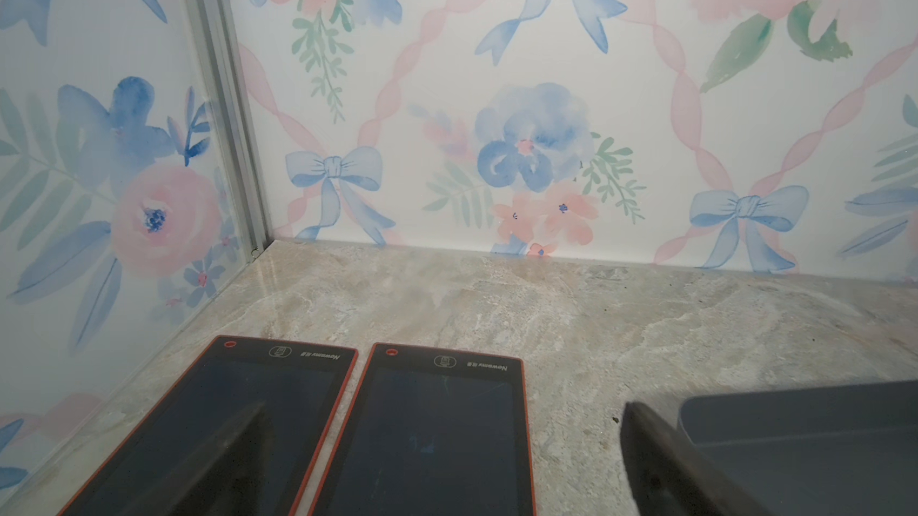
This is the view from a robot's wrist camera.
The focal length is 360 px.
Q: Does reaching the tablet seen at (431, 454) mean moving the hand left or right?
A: left
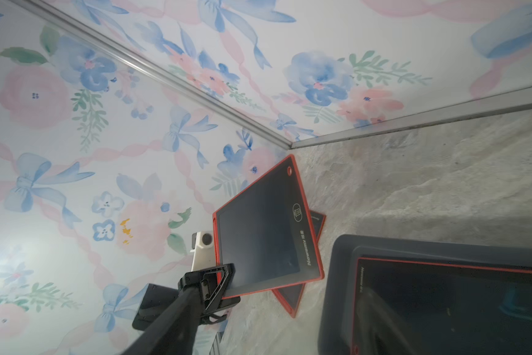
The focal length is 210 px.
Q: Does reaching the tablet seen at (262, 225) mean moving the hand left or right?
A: left
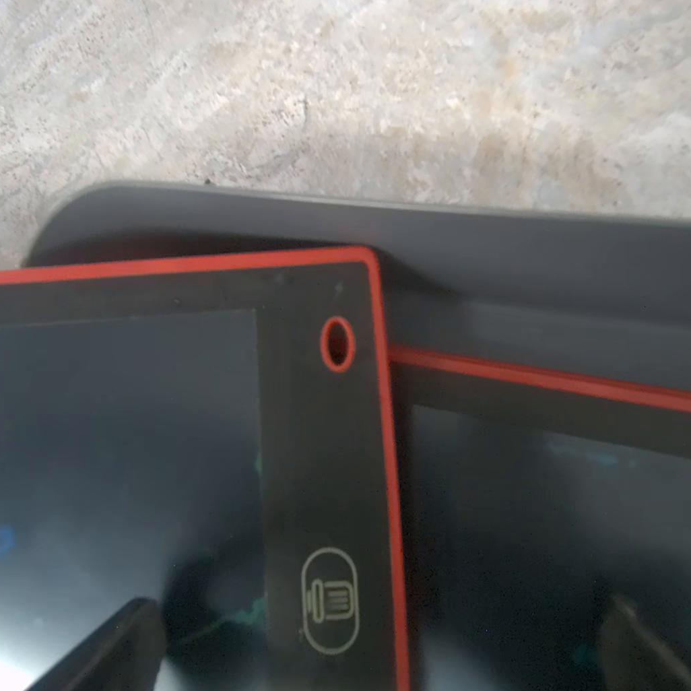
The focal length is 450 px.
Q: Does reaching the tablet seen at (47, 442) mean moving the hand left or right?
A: left
